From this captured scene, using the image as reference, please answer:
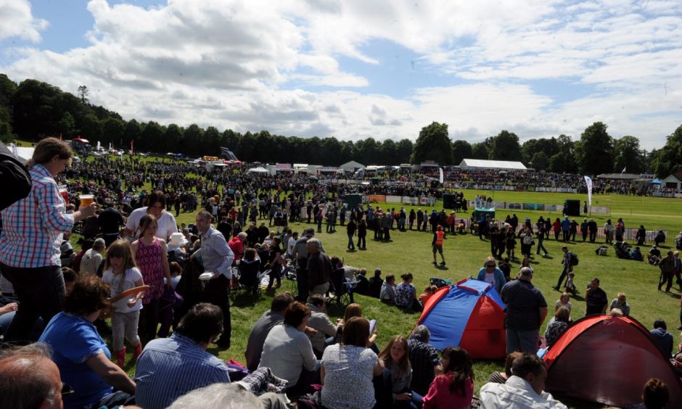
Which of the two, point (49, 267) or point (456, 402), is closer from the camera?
point (49, 267)

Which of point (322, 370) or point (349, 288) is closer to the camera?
point (322, 370)

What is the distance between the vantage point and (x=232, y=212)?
2272cm

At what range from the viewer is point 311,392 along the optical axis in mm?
4555

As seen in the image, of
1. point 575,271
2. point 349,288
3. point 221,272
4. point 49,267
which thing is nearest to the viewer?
point 49,267

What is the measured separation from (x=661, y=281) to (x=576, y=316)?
575 cm

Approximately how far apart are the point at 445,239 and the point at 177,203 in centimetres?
1588

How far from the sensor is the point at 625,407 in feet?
20.5

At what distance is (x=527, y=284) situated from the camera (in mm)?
6996

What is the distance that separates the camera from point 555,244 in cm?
2231

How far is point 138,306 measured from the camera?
4773 millimetres

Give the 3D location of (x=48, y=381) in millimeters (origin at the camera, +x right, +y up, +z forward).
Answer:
(-1095, -664, 1643)

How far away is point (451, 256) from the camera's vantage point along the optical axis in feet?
63.2

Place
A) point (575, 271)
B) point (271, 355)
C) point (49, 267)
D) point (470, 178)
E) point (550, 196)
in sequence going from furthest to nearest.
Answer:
point (470, 178) > point (550, 196) > point (575, 271) > point (271, 355) > point (49, 267)

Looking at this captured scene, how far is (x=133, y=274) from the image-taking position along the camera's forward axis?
4.74m

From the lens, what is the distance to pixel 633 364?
6.41 metres

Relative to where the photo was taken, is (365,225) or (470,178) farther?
(470,178)

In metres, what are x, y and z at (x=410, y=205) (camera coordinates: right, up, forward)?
(5.95, -0.09, 37.69)

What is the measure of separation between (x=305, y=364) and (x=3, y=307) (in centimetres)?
324

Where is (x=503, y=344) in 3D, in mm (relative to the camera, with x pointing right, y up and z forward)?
(3009, -2592, 8148)

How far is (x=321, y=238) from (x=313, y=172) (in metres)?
49.1

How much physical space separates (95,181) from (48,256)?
39395mm

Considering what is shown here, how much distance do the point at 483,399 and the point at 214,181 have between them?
144ft
